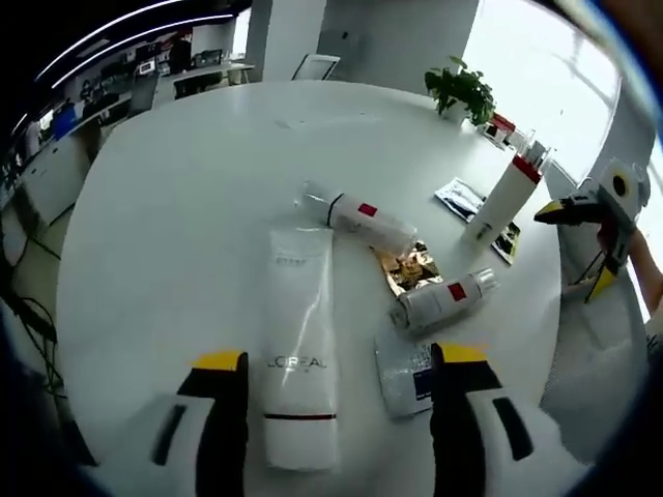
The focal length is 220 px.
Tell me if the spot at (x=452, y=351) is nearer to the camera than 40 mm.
No
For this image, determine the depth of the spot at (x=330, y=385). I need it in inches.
The spot at (x=330, y=385) sits about 4 in away.
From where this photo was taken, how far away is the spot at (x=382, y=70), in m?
Its depth is about 2.10 m.
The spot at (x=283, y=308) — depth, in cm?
The spot at (x=283, y=308) sits about 13 cm away.
